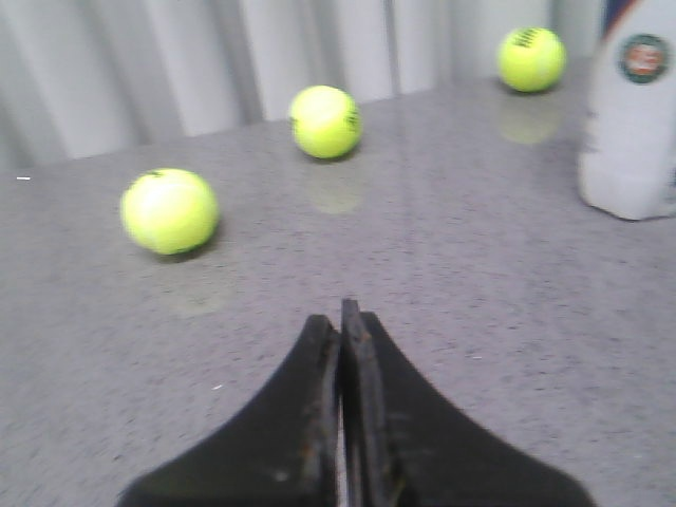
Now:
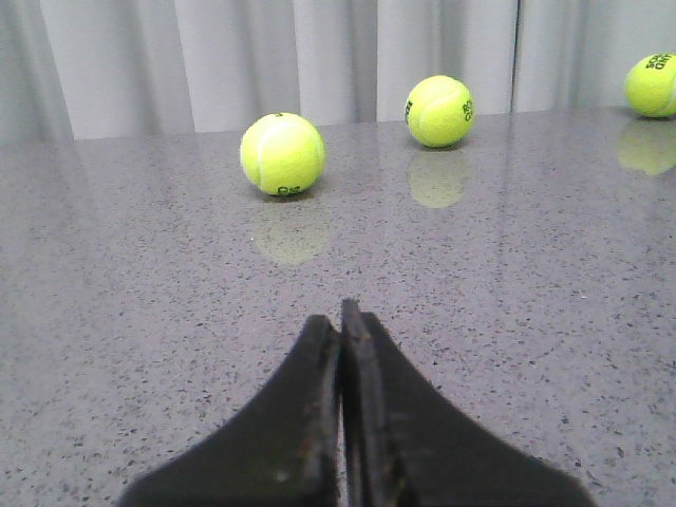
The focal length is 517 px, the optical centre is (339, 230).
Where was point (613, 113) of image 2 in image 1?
[491, 88]
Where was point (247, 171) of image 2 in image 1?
[137, 239]
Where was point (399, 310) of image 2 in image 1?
hidden
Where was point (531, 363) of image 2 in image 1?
hidden
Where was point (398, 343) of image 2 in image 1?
hidden
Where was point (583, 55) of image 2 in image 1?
[458, 26]
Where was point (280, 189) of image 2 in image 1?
[177, 251]
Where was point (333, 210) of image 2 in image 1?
[234, 268]
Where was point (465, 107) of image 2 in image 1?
[349, 119]
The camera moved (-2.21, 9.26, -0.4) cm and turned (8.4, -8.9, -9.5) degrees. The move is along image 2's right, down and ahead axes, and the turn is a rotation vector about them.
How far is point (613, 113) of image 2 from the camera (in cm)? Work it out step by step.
In image 1: (491, 88)
Lens distortion: small
Corrected for the turn = (491, 88) rotated by (-8.4, 8.9, 9.5) degrees = (594, 195)
Disparity in y = 195 - 113 = 82 px
Pixels from centre = 195 - 230 = -35 px
Depth = (focal length * move down - pixels from centre * move ahead) / disparity = (517 * 9.26 - (-35) * (-0.4)) / 82 = (4787.42 - 14) / 82 = 4773.42 / 82 = 58.2 cm
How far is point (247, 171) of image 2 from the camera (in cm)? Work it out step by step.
In image 1: (137, 239)
Lens distortion: small
Corrected for the turn = (137, 239) rotated by (-8.4, 8.9, 9.5) degrees = (218, 287)
Disparity in y = 287 - 171 = 116 px
Pixels from centre = 287 - 230 = 57 px
Depth = (focal length * move down - pixels from centre * move ahead) / disparity = (517 * 9.26 - 57 * (-0.4)) / 116 = (4787.42 - (-22.8)) / 116 = 4810.22 / 116 = 41.5 cm
